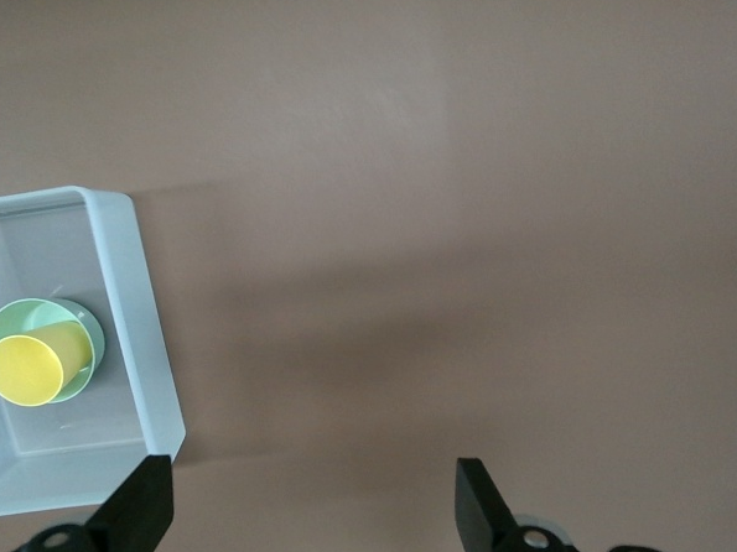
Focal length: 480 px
distance left right from fingers to the cup @ x=30, y=365?
Answer:
301 mm left.
In the approach direction, what's the distance between the fingertips and the cup @ x=30, y=365?
Answer:
299 mm.
